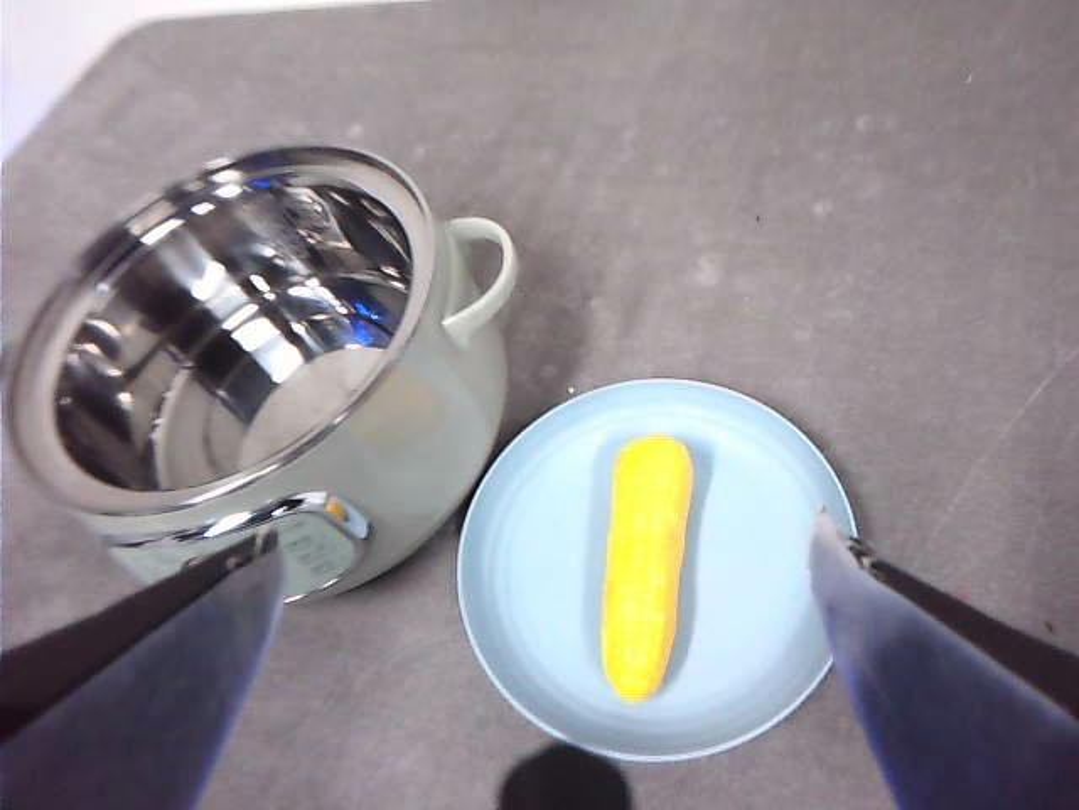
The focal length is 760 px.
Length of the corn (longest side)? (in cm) 13.1
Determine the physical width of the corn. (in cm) 3.6
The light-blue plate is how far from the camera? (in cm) 36.4
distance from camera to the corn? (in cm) 38.9
